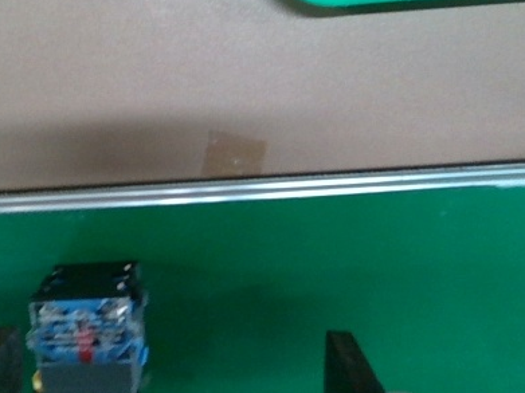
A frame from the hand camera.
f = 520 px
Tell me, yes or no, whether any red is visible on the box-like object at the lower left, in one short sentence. Yes, there is a red patch on it.
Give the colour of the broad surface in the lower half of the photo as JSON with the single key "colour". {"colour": "green"}
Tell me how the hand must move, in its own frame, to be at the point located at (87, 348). left by 0.029 meters; down by 0.002 meters; forward by 0.002 meters
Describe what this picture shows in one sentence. A small see-through, box-like object with black, blue and red parts is on a green surface, with a metallic strip separating that surface from a beige area above, and dark gripper tips showing at the edges.
